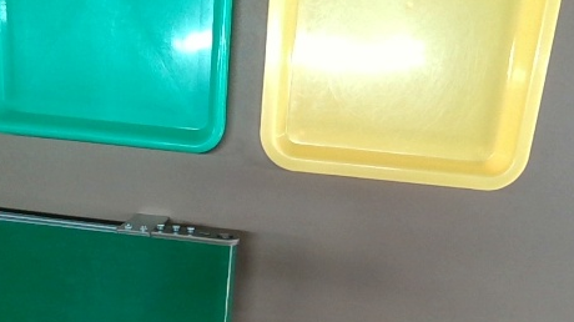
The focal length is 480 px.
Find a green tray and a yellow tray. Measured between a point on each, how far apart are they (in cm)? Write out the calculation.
Green tray: pixel (99, 20), depth ≈ 47.4 cm
Yellow tray: pixel (412, 26), depth ≈ 46.9 cm
Gap across the image ≈ 30.8 cm
Depth gap = 47.4 − 46.9 = 0.5 cm
Distance = √(gap across the image² + depth gap²) = √(30.8² + 0.5²) = 30.8 cm
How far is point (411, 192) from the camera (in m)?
0.512
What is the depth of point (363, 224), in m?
0.521
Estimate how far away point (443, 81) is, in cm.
48.2
